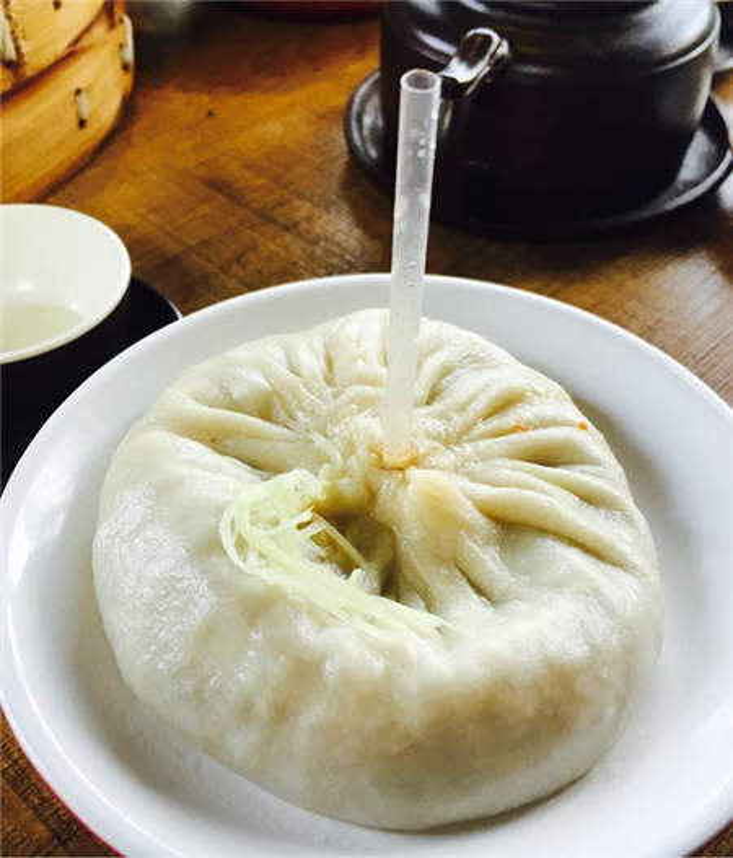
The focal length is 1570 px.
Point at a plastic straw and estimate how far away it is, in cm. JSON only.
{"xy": [409, 254], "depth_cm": 34.4}
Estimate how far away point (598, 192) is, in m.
0.525
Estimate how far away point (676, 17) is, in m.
0.509
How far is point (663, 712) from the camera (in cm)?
34.6
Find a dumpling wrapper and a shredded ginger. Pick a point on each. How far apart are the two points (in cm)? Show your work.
Dumpling wrapper: at (430, 546), depth ≈ 35.2 cm
Shredded ginger: at (300, 559), depth ≈ 34.4 cm
Gap in the image plane ≈ 2.9 cm
Depth gap = 35.2 - 34.4 = 0.8 cm
Total distance = √(gap in the image plane² + depth gap²) = √(2.9² + 0.8²) = 3.0 cm
